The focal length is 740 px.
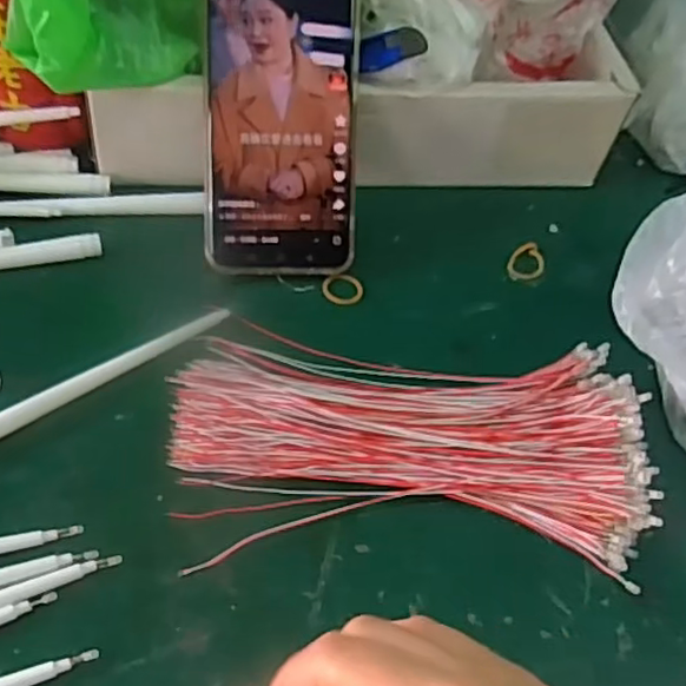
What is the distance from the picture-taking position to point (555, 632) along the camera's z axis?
0.294m

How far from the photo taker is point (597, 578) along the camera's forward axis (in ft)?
1.030

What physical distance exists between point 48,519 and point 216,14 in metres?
0.259

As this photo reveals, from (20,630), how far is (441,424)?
0.636ft

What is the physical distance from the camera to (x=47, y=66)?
0.355 m

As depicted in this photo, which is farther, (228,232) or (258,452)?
(228,232)

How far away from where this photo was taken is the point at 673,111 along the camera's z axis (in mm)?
507

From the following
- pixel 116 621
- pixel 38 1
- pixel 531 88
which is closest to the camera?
pixel 116 621

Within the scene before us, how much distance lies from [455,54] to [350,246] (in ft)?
0.372

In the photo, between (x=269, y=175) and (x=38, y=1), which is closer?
(x=38, y=1)

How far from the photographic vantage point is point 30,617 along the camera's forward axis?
261mm

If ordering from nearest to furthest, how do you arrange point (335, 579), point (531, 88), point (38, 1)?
1. point (335, 579)
2. point (38, 1)
3. point (531, 88)

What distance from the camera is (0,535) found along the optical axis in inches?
10.98

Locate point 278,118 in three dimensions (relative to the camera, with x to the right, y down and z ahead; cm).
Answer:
(-3.5, -11.4, 39.3)

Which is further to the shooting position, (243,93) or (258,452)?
(243,93)

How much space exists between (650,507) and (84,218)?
1.031 ft

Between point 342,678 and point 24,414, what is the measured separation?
0.672 feet

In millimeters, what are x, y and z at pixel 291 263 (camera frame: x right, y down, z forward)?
(-29, -41, 399)

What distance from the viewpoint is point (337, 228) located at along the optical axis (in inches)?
15.85

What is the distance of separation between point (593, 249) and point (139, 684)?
1.124 ft

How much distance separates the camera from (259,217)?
393 mm

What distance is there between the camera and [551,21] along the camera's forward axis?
474mm

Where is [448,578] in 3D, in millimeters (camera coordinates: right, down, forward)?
(43, 97, 303)
